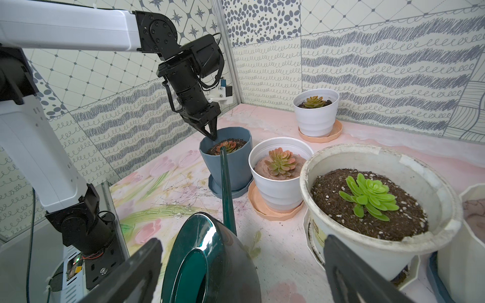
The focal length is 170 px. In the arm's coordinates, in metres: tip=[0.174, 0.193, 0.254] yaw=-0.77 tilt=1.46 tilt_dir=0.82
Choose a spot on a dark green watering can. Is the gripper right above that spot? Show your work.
Dark green watering can: at (211, 273)
Where the gripper would land: below the image
Error right in the image ≈ -0.057 m
Error up in the image ≈ 0.036 m
Image right, in the arm's axes = (cos(yaw), sin(yaw)) = (cos(-0.77), sin(-0.77)) = (0.718, -0.696)
Image up, in the arm's axes = (-sin(yaw), cos(yaw)) = (0.696, 0.718)
Move = error right × image right + error up × image up = -0.057 × (0.718, -0.696) + 0.036 × (0.696, 0.718) = (-0.016, 0.066) m
New position = tip + move = (0.174, 0.193) + (-0.016, 0.066) = (0.158, 0.259) m
Length of the move = √((-0.016)² + 0.066²) = 0.068 m
Lined up (within 0.02 m)? 0.068 ≥ 0.02, so no
